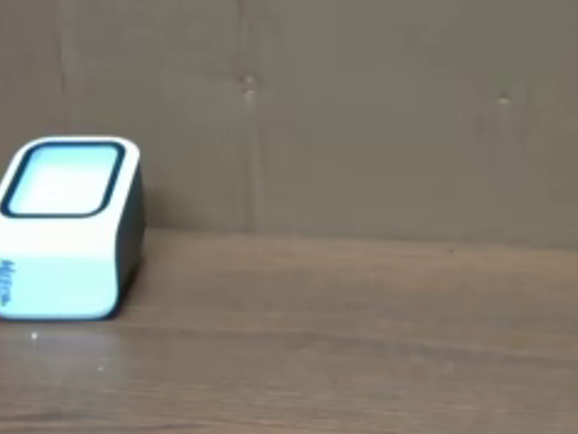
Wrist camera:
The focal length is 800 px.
closest to lens, the surface at x=349, y=310 or the surface at x=33, y=128: surface at x=349, y=310
the surface at x=461, y=172 / the surface at x=33, y=128 distance (centimeters): 34.8
est. distance the surface at x=349, y=310 to the surface at x=224, y=118 (centimeters): 19.5
the surface at x=383, y=87 / the surface at x=79, y=1 distance (centimeters): 23.7
depth of the surface at x=461, y=172 (centimeters): 59.6
camera-to-surface at x=79, y=1 distance (centimeters): 62.5
distance from camera to the surface at x=383, y=87 (centimeters): 58.8
the surface at x=268, y=57 depth value (centimeters): 60.2
